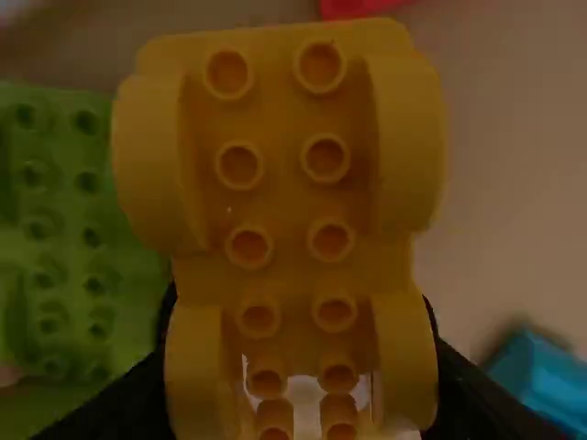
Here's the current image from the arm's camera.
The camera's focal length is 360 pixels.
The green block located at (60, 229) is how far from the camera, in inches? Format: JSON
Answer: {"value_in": 3.8}
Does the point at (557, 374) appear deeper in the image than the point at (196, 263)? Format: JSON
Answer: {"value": true}
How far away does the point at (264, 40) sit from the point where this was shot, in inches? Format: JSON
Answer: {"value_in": 2.5}
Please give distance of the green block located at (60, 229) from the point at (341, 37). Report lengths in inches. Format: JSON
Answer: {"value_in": 3.5}
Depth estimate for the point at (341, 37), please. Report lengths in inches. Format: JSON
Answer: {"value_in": 2.5}
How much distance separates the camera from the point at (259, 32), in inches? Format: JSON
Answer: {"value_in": 2.5}
